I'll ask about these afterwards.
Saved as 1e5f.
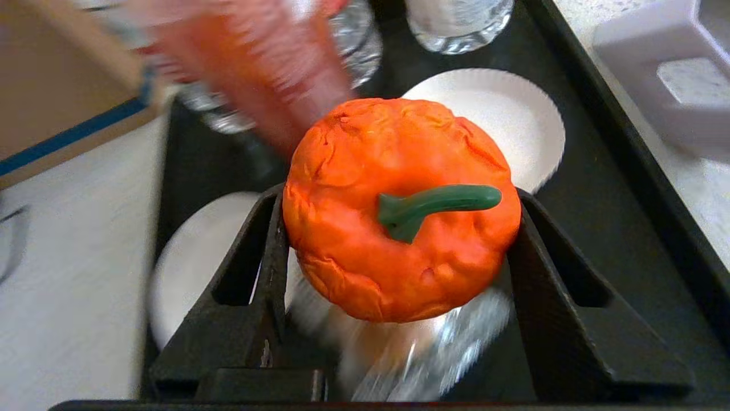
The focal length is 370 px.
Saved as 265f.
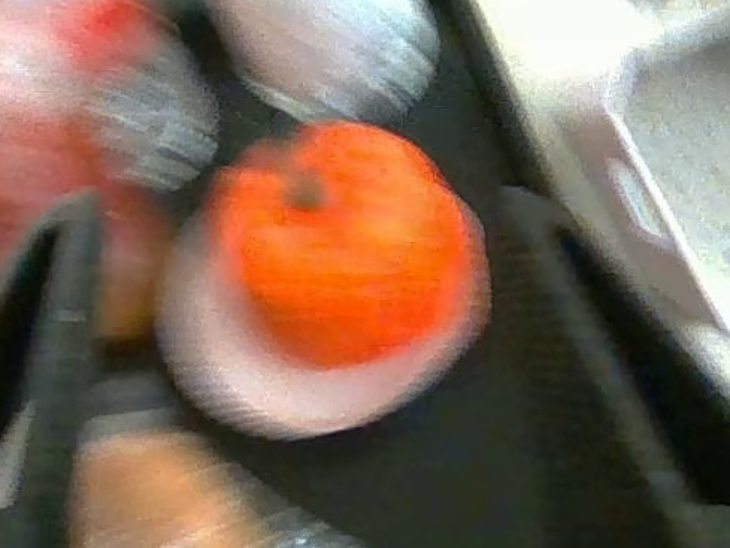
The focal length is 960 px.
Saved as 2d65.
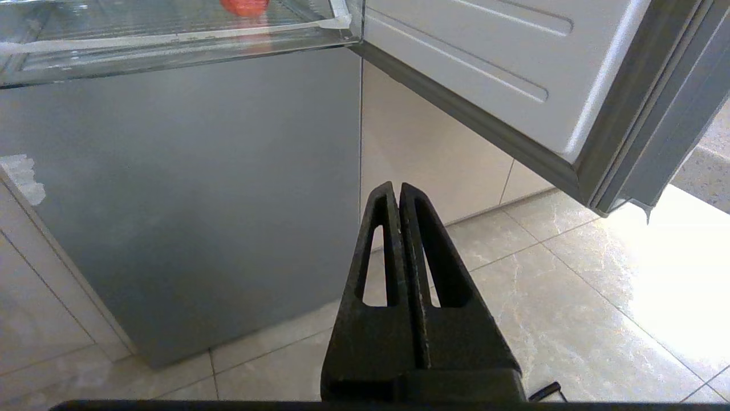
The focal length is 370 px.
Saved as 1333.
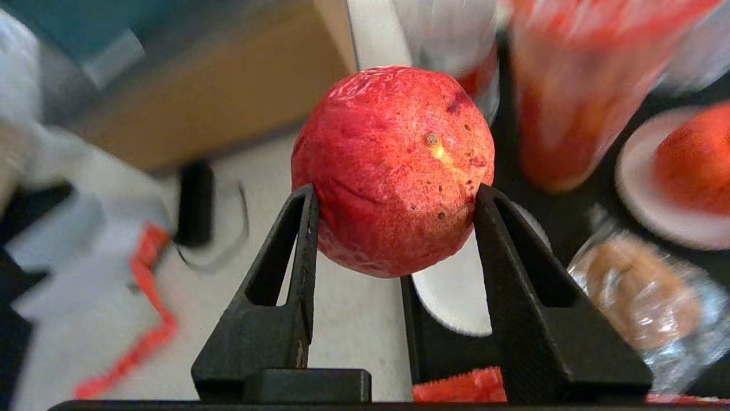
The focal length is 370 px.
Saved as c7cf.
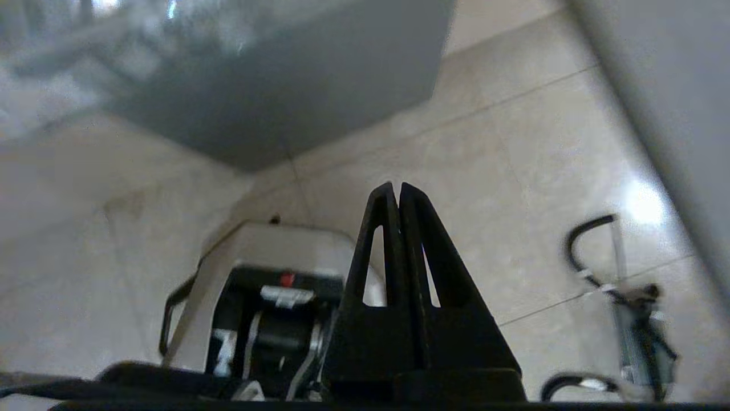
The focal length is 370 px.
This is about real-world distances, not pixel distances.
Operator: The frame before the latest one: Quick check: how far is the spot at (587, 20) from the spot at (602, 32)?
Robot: The distance is about 8 mm.
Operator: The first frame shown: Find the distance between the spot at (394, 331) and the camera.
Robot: The spot at (394, 331) sits about 167 mm away.
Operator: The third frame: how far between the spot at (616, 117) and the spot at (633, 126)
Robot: Straight line: 13 mm.
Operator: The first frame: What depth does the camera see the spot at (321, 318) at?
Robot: Approximately 200 mm.
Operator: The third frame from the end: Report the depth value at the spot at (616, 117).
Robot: Looks like 271 mm.
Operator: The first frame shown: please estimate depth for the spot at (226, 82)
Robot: It's about 154 mm away.
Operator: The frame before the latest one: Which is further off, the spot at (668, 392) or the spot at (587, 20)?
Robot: It's the spot at (668, 392).
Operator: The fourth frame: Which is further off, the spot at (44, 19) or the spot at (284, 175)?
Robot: The more distant is the spot at (284, 175).
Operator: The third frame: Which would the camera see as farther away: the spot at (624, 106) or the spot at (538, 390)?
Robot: The spot at (538, 390) is further.
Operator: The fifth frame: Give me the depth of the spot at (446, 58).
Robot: Around 1056 mm.
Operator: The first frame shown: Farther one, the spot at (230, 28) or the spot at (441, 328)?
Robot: Looks like the spot at (441, 328).
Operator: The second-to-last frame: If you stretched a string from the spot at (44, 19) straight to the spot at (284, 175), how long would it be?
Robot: About 213 mm, straight-line.
